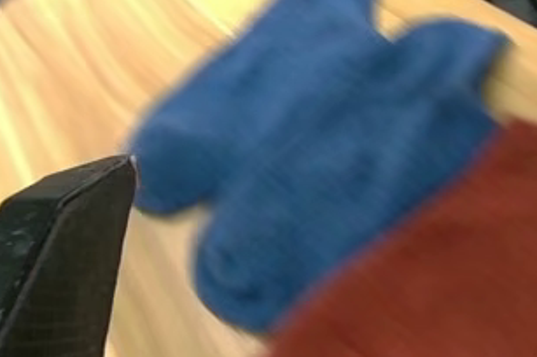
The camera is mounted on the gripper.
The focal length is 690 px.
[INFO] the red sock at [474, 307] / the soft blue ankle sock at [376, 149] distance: 81 millimetres
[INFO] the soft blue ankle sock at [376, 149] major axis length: 176 millimetres
